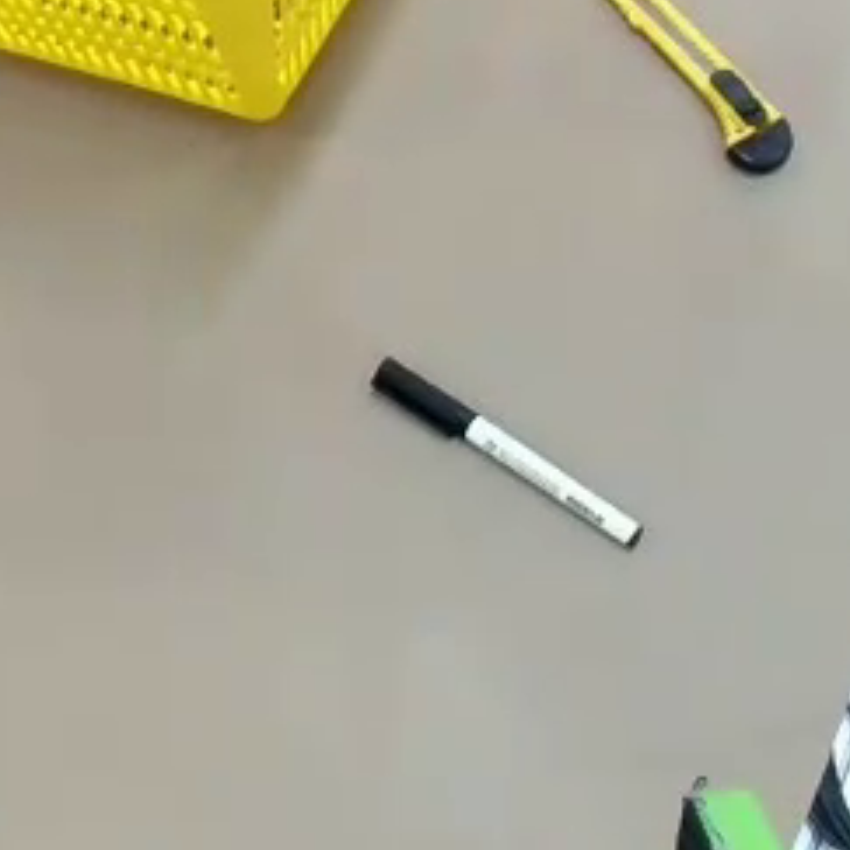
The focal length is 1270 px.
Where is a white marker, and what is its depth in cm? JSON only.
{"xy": [438, 407], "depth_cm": 54.9}
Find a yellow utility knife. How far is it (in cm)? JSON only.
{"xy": [757, 134], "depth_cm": 57.8}
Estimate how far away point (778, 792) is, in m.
0.473
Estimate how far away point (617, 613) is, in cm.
51.3
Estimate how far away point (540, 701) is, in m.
0.504
